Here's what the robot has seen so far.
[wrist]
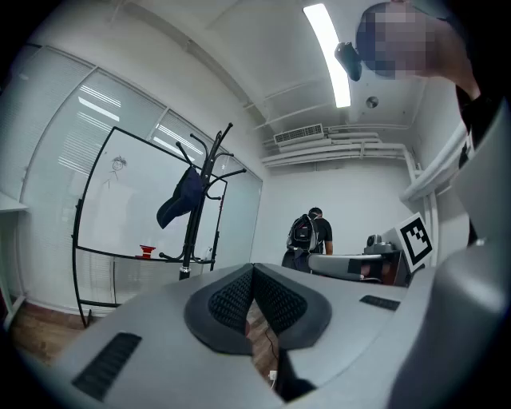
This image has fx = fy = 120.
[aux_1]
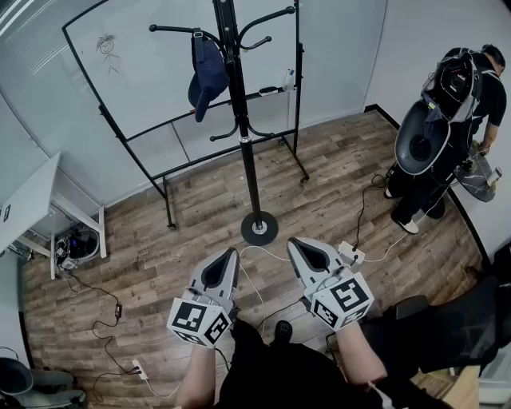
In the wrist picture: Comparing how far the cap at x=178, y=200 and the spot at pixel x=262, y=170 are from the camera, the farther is the spot at pixel x=262, y=170.
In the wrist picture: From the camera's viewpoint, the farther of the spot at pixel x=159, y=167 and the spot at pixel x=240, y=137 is the spot at pixel x=240, y=137.
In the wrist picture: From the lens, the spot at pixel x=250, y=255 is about 7.6 ft away.
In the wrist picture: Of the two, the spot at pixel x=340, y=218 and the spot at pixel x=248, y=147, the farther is the spot at pixel x=248, y=147.
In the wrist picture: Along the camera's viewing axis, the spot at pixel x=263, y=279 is 0.3 ft out.
